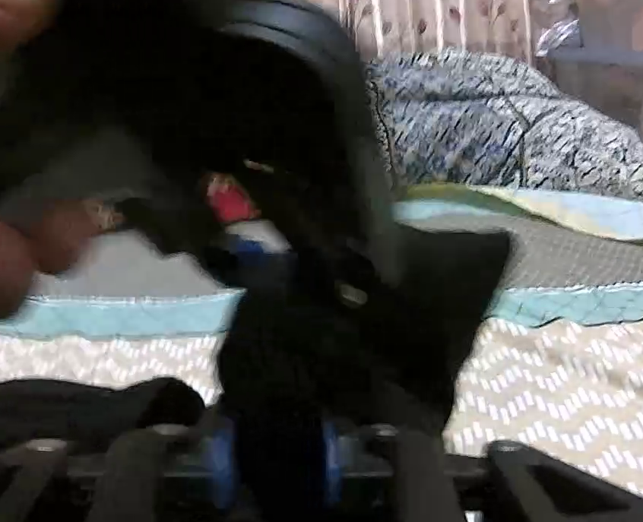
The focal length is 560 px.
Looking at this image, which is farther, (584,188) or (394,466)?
(584,188)

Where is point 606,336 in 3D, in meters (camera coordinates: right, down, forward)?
(0.231, 0.059, 0.413)

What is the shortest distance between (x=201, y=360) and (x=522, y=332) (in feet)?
0.849

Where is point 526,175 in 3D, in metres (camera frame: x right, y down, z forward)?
(0.293, -0.122, 0.766)

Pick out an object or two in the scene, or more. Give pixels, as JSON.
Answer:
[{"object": "black pants", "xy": [362, 332]}]

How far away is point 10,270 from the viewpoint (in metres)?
0.099

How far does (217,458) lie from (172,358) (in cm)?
37.1

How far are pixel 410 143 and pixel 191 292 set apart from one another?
38.8cm

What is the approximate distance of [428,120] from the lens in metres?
0.798

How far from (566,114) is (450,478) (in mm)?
836

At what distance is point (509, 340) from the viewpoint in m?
0.423

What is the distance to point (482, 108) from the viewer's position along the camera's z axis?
0.816 metres

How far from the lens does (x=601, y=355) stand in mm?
384

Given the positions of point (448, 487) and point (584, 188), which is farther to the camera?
point (584, 188)

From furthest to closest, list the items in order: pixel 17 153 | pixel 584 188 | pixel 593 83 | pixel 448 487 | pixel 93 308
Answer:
pixel 593 83, pixel 584 188, pixel 93 308, pixel 17 153, pixel 448 487

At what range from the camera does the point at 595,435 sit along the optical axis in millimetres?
302

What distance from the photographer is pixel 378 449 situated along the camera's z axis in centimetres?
9.4

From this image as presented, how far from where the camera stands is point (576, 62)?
1155 millimetres
